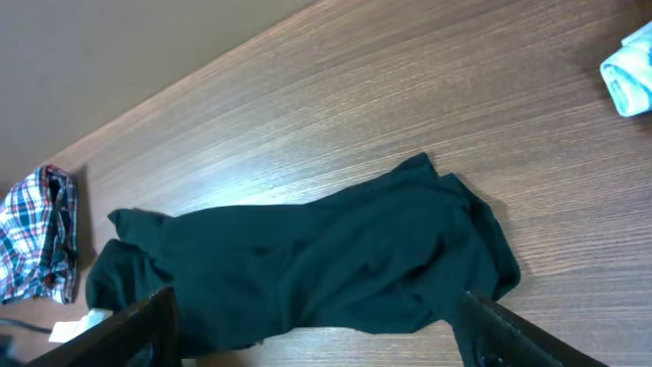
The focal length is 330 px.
* **farther from camera (the surface at (281, 166) vs the surface at (59, 312)):** The surface at (59, 312).
* **which farther the surface at (163, 146) vs the surface at (240, 342):** The surface at (163, 146).
* **farther target (the surface at (76, 233), the surface at (254, 165)):** The surface at (76, 233).
* **the surface at (170, 127) depth:** 53.9 centimeters.
